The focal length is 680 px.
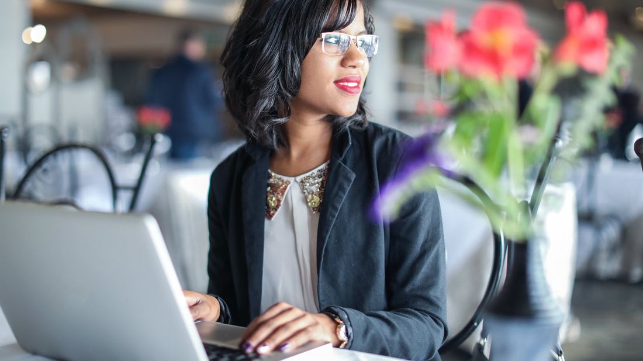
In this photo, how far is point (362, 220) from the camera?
3.86 feet

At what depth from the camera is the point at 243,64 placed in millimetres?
1340

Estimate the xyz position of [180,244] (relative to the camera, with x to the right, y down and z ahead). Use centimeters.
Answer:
(-60, 27, 289)

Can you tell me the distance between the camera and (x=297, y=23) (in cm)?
124

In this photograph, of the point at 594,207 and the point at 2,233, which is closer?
the point at 2,233

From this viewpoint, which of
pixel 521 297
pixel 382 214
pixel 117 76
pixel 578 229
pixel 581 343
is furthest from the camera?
pixel 117 76

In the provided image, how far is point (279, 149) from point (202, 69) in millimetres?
5247

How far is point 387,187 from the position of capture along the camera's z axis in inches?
46.6

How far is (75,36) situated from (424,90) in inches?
267

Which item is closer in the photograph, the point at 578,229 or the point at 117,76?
the point at 578,229

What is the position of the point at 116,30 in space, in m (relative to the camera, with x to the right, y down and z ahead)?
(-4.20, -3.06, 13.95)

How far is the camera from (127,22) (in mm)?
13758

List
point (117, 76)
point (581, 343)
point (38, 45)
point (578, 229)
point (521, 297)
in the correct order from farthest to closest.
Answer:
point (117, 76) → point (38, 45) → point (578, 229) → point (581, 343) → point (521, 297)

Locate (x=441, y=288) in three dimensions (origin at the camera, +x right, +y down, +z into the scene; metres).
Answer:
(0.20, 0.18, 1.14)

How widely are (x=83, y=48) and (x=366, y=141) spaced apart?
30.2 feet

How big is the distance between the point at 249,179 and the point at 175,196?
163 centimetres

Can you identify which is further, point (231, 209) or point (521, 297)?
point (231, 209)

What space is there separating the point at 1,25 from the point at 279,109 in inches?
259

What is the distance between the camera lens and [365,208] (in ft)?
3.89

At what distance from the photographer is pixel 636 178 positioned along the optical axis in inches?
172

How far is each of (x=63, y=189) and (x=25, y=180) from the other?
6.13ft

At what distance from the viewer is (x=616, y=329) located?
11.3ft

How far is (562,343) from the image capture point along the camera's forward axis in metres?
3.13
